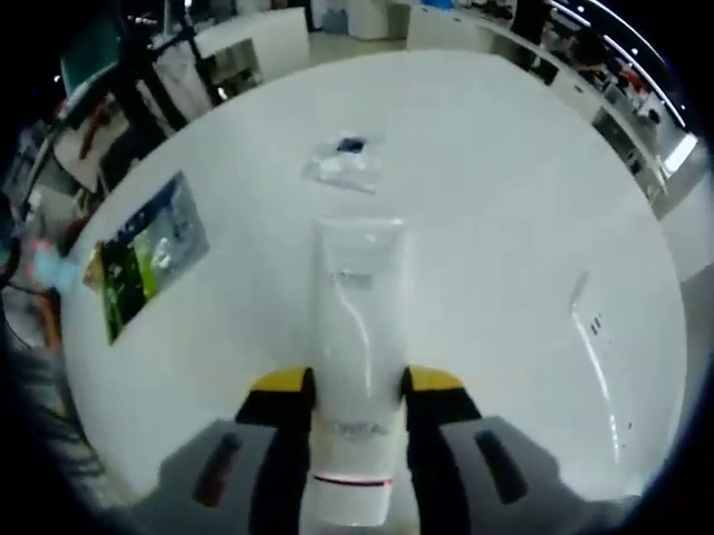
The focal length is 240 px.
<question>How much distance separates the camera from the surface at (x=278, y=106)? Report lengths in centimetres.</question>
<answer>Around 21.5 cm</answer>
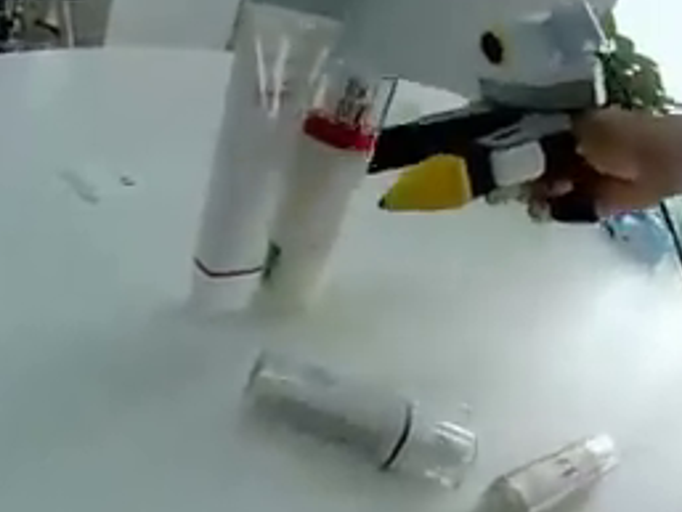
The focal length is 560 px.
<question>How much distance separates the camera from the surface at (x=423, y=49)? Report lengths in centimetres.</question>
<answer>Around 281.0 cm</answer>
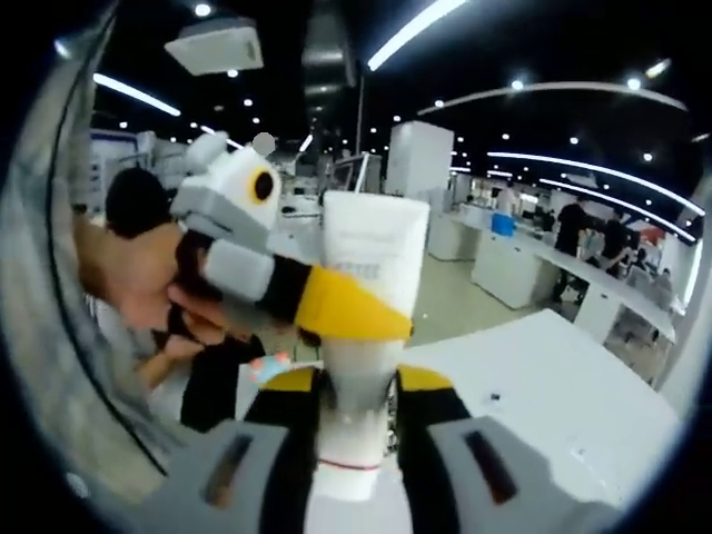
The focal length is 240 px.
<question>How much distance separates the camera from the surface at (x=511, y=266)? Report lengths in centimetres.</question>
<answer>Around 223.5 cm</answer>
